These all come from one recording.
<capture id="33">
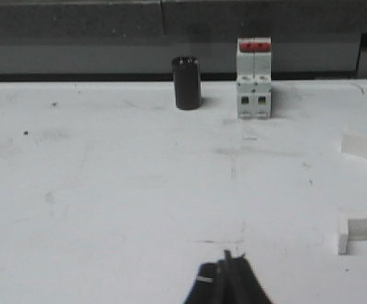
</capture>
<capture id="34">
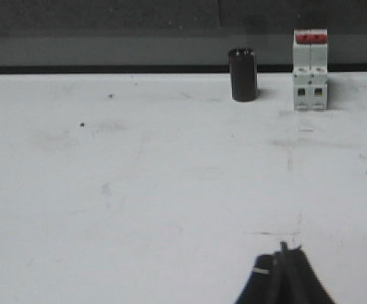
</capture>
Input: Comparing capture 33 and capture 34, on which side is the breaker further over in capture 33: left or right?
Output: Left.
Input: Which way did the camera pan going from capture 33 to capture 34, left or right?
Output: Left.
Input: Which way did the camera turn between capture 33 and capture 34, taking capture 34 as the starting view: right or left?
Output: Right.
